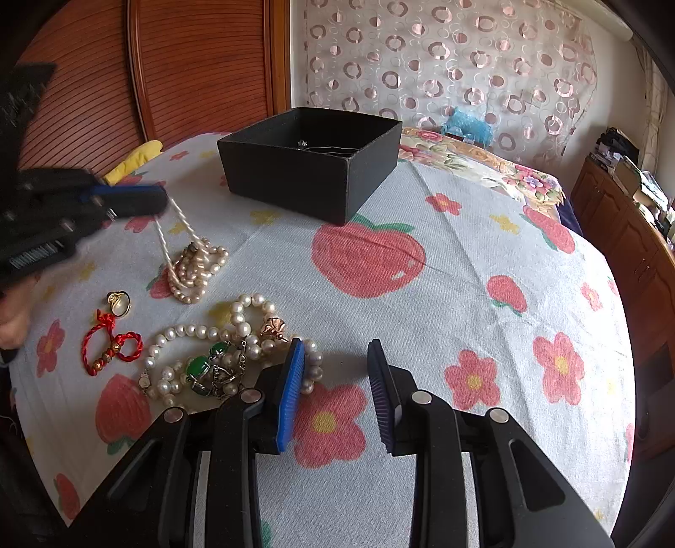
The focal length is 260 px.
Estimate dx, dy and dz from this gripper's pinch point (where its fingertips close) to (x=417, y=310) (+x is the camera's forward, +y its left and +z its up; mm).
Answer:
(19, -47, 21)

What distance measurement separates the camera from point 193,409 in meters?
0.104

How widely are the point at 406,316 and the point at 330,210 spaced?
9.6cm

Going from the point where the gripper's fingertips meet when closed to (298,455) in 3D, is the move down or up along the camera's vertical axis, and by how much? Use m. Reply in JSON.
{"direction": "down", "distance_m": 0.040}

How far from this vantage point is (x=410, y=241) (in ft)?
0.610

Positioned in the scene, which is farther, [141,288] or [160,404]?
[141,288]

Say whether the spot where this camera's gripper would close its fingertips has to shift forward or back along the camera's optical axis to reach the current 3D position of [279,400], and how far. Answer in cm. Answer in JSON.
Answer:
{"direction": "back", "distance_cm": 5.2}

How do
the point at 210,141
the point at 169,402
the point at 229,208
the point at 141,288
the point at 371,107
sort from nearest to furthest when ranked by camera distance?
the point at 169,402
the point at 141,288
the point at 229,208
the point at 210,141
the point at 371,107

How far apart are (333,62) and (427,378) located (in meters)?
2.309

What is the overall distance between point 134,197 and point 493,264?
0.808ft

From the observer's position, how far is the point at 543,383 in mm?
112

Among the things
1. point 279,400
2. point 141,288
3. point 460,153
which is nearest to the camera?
point 279,400

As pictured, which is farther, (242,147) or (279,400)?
(242,147)

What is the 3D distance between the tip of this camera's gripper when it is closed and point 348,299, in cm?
3.6

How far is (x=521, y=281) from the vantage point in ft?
0.536

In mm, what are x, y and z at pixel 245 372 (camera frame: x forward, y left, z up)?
(117, 45, -44)

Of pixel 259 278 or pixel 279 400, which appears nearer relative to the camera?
pixel 279 400

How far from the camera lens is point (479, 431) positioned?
65mm

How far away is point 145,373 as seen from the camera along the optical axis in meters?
0.114

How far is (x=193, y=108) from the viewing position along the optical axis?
28.91 inches

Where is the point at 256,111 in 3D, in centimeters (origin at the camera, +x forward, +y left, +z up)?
(105.1, 40.3, 87.0)

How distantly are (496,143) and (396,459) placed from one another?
83.46 inches

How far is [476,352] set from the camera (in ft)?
0.424

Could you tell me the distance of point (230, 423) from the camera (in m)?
0.063

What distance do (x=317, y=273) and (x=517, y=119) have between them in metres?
2.069

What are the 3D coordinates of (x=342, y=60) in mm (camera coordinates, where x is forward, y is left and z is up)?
(1489, -51, 1771)
